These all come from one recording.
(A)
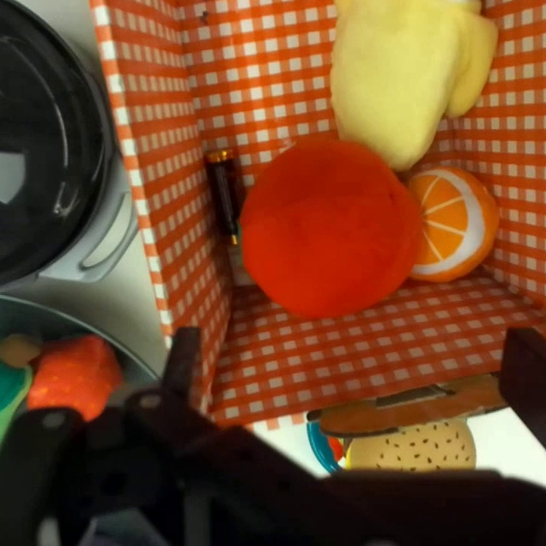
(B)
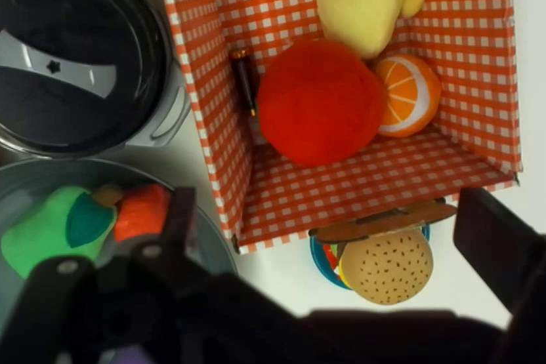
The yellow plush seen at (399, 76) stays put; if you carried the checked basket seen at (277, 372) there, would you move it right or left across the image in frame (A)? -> Right
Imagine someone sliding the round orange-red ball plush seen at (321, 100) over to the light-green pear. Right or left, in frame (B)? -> Left
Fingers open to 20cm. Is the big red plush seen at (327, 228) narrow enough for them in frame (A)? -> Yes
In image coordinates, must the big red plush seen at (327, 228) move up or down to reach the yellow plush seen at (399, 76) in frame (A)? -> Up
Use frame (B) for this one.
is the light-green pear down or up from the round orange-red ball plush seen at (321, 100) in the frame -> Down
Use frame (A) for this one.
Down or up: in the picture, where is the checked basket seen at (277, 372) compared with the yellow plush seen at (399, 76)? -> Down
